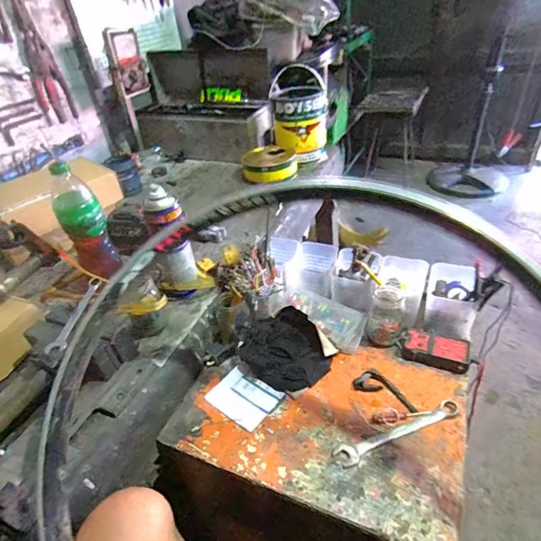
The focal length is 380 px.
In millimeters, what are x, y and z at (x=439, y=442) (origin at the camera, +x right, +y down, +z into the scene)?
(247, 251, 552)

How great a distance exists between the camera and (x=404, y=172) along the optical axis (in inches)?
85.14

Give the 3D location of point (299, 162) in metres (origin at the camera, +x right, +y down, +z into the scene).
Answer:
(0.089, -0.330, 1.155)

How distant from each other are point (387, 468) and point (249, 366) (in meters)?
0.276

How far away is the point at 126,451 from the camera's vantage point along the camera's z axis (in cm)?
55.3

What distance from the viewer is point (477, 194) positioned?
197.0cm

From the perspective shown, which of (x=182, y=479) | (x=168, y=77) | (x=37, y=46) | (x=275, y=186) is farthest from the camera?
(x=168, y=77)

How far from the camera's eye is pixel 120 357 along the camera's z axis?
577mm

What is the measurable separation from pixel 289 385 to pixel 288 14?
1.166m

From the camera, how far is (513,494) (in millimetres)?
906

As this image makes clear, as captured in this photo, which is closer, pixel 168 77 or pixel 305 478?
pixel 305 478

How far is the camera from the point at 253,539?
81.1 cm

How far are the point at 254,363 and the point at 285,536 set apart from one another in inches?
17.03

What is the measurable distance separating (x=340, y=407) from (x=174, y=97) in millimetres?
1362

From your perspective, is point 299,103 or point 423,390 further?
point 299,103

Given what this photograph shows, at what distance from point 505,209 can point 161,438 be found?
192.3 centimetres

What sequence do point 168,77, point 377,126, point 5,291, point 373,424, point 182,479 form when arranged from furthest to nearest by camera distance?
point 377,126, point 168,77, point 182,479, point 5,291, point 373,424

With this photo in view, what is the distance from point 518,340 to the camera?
3.983 feet

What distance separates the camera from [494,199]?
6.318 ft

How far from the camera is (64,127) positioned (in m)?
1.100

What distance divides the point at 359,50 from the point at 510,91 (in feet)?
2.670

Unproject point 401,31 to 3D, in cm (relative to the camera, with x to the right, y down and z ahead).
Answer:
(73.0, -133.0, 210.5)

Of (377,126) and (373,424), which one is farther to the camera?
(377,126)
